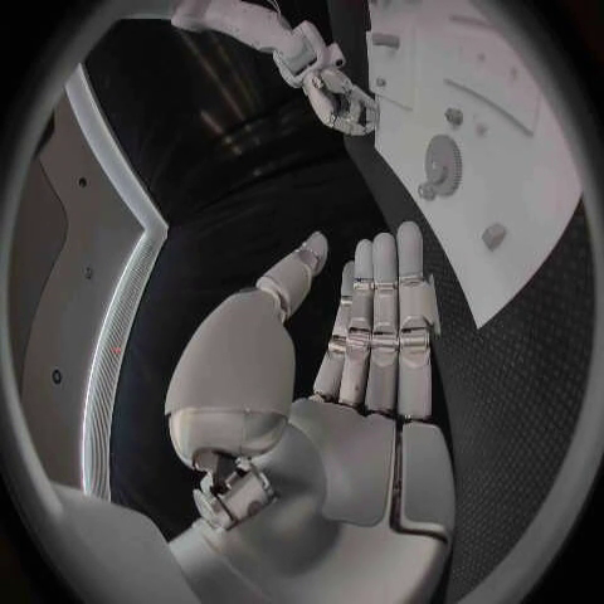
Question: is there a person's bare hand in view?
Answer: no, the only hands here are robotic.

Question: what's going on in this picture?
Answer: a pale robot hand is held open in the foreground, with a second robot hand reaching to the edge of a white surface that has a gear and a few small parts on it.

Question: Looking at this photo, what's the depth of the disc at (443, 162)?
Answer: about 13.6 centimetres

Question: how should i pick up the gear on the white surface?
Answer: pinch it gently by its opposite edges, keeping a steady grip on the teeth.

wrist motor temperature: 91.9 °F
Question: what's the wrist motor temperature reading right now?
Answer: 91.9 °F

